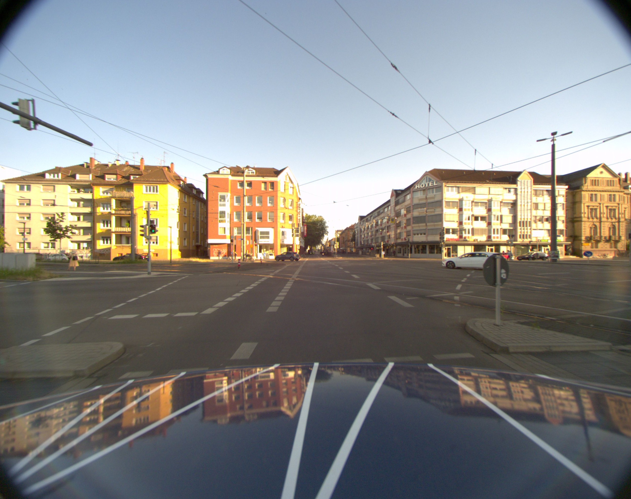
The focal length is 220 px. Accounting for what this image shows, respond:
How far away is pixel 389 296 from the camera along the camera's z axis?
26.5 feet

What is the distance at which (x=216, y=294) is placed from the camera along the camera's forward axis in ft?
27.8

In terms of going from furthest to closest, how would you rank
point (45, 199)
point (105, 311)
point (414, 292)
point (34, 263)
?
1. point (45, 199)
2. point (34, 263)
3. point (414, 292)
4. point (105, 311)

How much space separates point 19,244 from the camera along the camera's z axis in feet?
140

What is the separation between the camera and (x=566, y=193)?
52712mm

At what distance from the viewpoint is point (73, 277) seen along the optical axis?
13397 mm

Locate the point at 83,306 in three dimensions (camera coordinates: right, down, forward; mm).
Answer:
(-7285, 1684, 6915)

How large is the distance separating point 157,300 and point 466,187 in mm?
57501

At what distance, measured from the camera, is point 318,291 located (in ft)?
29.6

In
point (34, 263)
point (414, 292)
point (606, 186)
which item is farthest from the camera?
point (606, 186)

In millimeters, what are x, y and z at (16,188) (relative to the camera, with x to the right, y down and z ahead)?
(-57428, -12109, 42412)

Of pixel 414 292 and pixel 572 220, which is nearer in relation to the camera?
pixel 414 292

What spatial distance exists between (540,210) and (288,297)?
6759 cm

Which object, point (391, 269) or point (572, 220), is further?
point (572, 220)

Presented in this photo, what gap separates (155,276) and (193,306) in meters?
9.20

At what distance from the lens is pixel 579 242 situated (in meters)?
51.6

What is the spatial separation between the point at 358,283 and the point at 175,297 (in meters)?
7.83

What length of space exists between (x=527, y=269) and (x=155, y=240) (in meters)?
54.4

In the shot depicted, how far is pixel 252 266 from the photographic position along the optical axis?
22.0 metres

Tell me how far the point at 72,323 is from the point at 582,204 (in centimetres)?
8274

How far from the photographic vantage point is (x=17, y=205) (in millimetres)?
42453

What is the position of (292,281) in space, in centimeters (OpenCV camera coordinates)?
(-125, 155, 1158)

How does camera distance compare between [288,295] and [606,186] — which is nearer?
[288,295]
